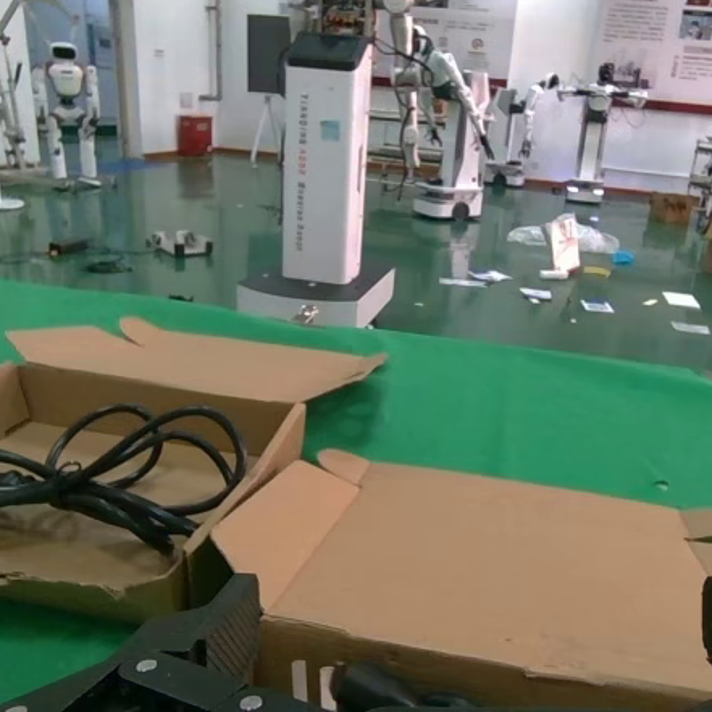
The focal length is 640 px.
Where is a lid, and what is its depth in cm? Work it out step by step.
Location: (188, 360)
Endpoints: (10, 332), (356, 382)
Size in the image = √((356 − 10)² + (382 − 332)²) = 350 px
Actual size ≈ 31.3 cm
Depth = focal length × actual size ÷ size in the image = 640 × 31.3 ÷ 350 = 57.2 cm
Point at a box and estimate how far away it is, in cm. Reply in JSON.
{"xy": [44, 554], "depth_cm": 38.1}
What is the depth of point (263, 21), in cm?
669.9
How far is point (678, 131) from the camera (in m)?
6.544
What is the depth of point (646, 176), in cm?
672.6
